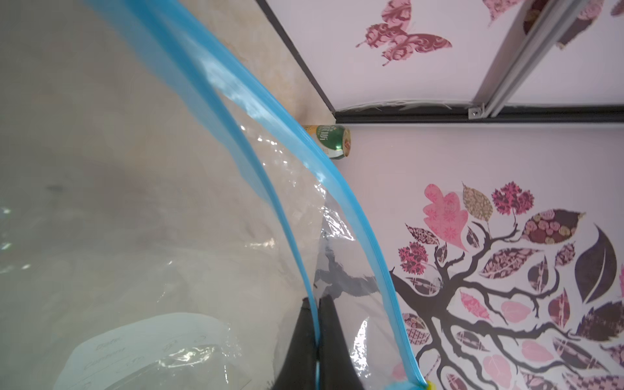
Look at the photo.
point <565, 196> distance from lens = 20.8 in
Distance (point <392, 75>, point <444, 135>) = 9.5 in
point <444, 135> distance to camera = 25.5 in
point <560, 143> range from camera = 21.5 in
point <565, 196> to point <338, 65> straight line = 24.7 in
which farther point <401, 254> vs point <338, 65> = Point <401, 254>
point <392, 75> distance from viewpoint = 22.0 in
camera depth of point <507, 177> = 22.7 in
